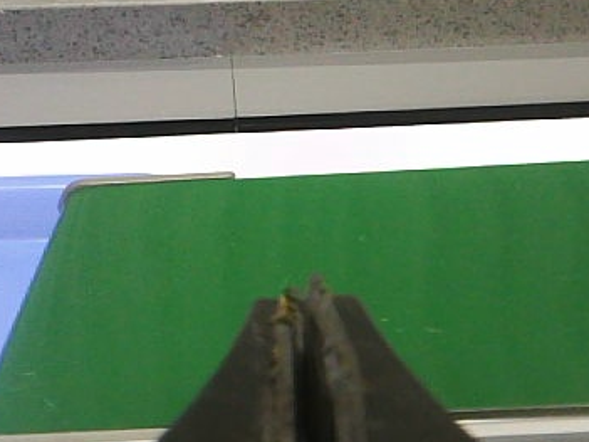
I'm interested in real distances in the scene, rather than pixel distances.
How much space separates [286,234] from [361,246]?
32 mm

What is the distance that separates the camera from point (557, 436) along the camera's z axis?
9.95 inches

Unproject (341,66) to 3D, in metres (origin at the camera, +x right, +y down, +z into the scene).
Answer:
(0.032, -0.105, 0.554)

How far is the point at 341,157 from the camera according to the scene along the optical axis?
0.526 meters

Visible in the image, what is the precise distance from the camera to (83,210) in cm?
35.7

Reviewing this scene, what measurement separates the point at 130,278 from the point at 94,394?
61mm

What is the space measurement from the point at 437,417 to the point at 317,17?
0.466 m

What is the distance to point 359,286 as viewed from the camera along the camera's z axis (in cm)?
30.7

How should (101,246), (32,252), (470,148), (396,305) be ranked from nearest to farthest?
(396,305) < (101,246) < (32,252) < (470,148)

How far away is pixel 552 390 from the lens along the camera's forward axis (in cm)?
25.9

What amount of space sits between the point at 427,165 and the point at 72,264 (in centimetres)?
25.5

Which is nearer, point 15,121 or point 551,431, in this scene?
point 551,431

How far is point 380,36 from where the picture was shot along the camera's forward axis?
1.752ft

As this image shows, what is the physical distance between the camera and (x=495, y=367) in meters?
0.268

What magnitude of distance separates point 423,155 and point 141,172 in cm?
18.1

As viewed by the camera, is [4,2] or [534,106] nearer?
[4,2]

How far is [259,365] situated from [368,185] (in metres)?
0.272

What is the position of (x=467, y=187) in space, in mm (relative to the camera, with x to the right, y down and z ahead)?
(76, -15, 362)

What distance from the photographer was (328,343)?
0.102 metres

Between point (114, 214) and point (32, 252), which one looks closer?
point (114, 214)

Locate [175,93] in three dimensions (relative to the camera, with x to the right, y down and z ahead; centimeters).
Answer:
(-8.2, -8.8, 56.2)

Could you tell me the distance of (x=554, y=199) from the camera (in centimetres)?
35.0

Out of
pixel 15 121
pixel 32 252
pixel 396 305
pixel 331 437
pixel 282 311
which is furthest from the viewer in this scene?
pixel 15 121
